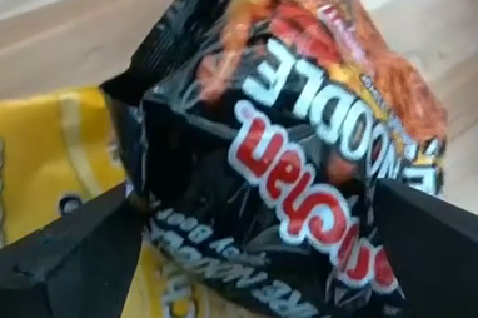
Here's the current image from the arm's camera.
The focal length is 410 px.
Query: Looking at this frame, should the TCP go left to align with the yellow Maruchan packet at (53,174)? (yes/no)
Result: Yes
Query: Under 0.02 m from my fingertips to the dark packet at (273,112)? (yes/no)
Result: No
